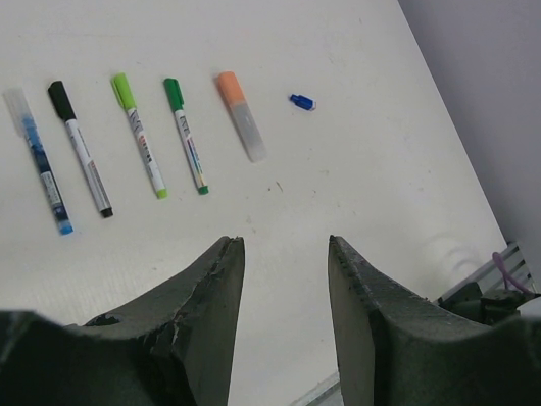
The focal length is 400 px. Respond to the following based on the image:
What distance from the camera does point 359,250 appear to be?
21.62 inches

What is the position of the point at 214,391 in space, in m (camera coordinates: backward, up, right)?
(-0.098, -0.046, -0.013)

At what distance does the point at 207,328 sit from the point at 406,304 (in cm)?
4.3

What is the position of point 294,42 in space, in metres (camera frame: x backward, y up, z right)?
(-0.605, 0.246, 0.037)

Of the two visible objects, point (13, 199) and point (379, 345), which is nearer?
point (379, 345)

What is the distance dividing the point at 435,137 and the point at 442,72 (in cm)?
18.7

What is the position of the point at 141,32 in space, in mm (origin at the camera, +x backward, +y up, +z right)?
(-464, 199, -150)

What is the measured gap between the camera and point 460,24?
2.576ft

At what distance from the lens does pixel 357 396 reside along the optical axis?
0.289ft

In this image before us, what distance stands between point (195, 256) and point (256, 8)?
0.383m

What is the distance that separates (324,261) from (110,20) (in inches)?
14.86

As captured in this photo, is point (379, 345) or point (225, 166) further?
point (225, 166)

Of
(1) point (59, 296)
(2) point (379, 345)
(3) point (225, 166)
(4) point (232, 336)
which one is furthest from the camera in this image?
(3) point (225, 166)

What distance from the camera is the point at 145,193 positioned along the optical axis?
1.347 ft

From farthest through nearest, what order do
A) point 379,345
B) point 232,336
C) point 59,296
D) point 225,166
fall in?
point 225,166, point 59,296, point 232,336, point 379,345

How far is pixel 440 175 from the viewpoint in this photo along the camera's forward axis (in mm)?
716

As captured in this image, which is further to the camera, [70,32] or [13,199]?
[70,32]

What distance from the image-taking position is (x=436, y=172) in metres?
0.712

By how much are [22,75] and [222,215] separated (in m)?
0.235

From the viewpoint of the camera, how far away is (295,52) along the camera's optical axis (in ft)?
1.966

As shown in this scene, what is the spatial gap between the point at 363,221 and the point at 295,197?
0.397 feet

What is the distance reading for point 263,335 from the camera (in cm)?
43.4

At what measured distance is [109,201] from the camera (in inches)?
15.30
